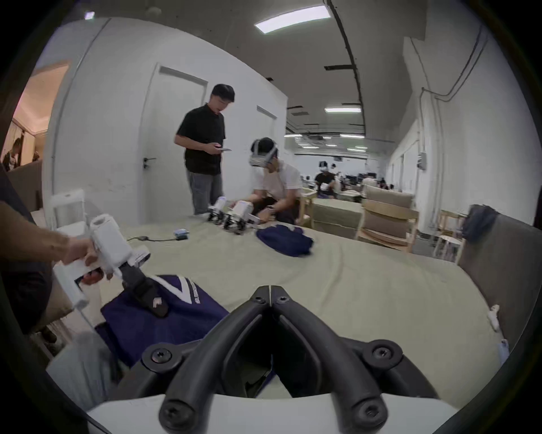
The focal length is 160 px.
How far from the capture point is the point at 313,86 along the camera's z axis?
17.839 feet

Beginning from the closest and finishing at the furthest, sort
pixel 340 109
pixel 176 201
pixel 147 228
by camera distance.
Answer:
pixel 147 228, pixel 176 201, pixel 340 109

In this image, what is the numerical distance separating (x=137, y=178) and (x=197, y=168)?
92.1 centimetres

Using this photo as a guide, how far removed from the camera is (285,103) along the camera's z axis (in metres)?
3.526

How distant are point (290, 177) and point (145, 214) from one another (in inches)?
69.69

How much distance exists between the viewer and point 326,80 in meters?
4.817

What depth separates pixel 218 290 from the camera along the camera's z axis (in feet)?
1.395

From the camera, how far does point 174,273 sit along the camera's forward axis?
0.471m

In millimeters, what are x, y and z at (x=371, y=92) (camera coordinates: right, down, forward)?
(4213, -5227, 4479)

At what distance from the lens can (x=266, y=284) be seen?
47.8cm

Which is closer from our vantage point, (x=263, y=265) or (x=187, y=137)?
(x=263, y=265)

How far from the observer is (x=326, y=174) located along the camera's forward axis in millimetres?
3277

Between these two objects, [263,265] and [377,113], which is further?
[377,113]

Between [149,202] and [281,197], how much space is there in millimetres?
1624

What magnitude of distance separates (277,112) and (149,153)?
3.028 meters

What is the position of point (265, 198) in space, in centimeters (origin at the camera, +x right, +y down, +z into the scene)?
(-5.0, -18.4, 154.6)

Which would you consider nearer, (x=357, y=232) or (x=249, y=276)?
(x=249, y=276)

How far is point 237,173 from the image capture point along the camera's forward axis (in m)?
2.728

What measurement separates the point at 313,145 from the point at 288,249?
8.350 metres

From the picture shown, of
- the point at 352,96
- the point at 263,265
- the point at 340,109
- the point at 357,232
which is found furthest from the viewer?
the point at 352,96

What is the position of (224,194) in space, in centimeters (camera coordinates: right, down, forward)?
(-76.0, -37.8, 256.1)

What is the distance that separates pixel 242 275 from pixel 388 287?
529 mm

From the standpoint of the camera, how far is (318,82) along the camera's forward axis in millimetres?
5059
